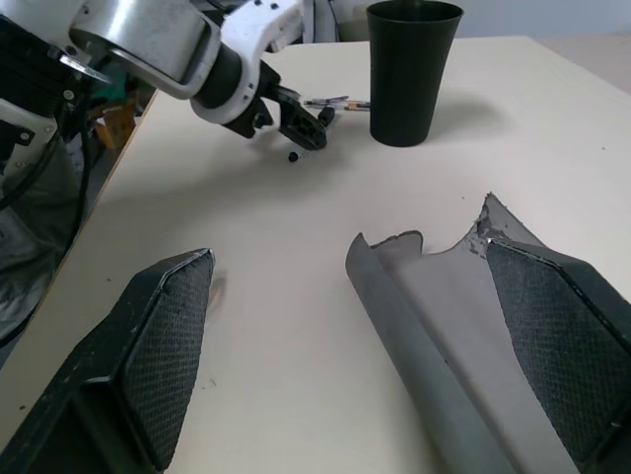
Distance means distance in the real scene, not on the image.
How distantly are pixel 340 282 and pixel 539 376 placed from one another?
18.4 cm

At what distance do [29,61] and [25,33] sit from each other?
1.5 cm

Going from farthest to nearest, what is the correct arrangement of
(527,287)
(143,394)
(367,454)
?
(367,454), (527,287), (143,394)

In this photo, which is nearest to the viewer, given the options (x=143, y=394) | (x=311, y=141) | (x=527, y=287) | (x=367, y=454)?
(x=143, y=394)

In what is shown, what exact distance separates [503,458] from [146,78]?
283mm

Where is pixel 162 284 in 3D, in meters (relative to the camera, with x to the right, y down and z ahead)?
(-0.028, 0.010, 0.072)

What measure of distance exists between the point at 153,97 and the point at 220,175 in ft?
0.741

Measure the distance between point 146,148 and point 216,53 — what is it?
0.174 m

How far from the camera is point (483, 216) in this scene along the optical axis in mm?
267

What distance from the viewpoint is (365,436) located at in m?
0.186

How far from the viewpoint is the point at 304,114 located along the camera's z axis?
1.148 feet

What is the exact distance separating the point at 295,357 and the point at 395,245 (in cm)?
10.0

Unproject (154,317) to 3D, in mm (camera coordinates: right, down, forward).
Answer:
(-27, 14, 66)

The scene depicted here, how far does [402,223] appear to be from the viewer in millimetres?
303

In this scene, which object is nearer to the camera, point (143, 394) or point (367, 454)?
point (143, 394)

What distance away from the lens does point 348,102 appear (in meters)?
0.459

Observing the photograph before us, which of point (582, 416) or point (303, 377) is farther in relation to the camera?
point (303, 377)

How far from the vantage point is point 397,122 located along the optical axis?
37.7 centimetres

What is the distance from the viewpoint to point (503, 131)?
408 millimetres

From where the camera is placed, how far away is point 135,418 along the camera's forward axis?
0.060 meters

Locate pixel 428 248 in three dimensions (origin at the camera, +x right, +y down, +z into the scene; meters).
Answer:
(0.084, 0.011, 0.281)

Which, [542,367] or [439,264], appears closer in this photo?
[542,367]

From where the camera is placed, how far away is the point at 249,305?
24.7 centimetres
